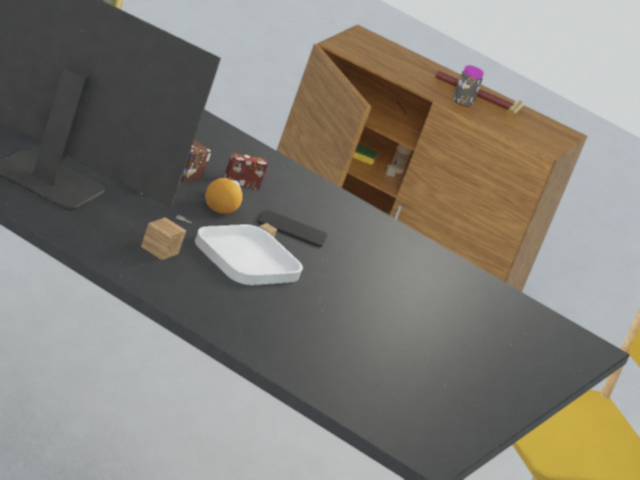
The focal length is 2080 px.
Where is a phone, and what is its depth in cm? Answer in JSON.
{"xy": [293, 228], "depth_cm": 483.0}
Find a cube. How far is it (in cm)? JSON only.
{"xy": [163, 238], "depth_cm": 448.4}
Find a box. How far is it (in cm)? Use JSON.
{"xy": [246, 170], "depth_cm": 493.9}
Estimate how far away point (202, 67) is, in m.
4.415
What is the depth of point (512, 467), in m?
6.158
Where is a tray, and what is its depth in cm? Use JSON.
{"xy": [248, 254], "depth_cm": 465.0}
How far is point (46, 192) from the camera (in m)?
4.581
